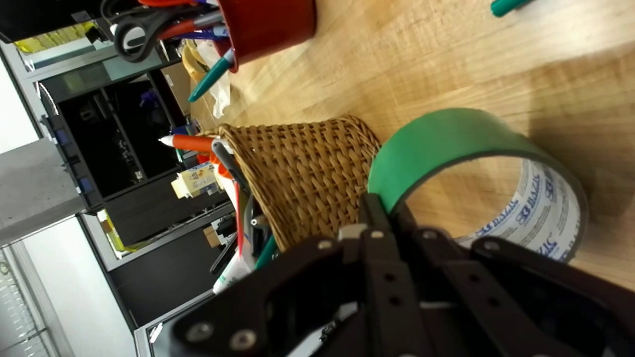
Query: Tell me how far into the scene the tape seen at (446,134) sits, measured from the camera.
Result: Approximately 14.4 cm.
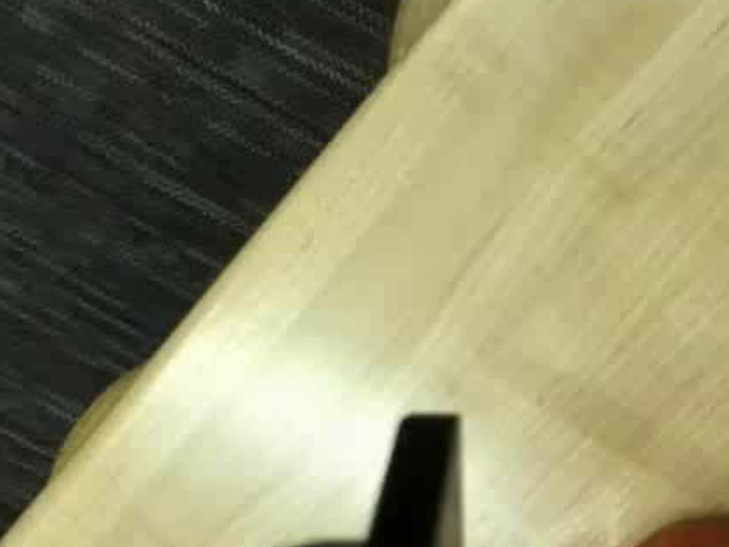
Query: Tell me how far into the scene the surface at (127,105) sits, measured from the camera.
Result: Approximately 152.1 cm.
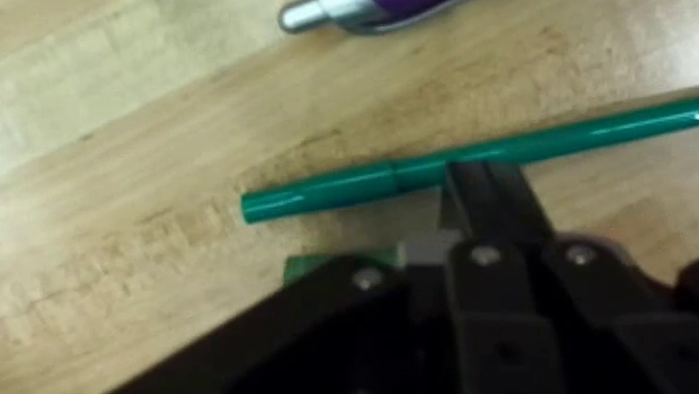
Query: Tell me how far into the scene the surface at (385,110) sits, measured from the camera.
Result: Approximately 20.9 cm.
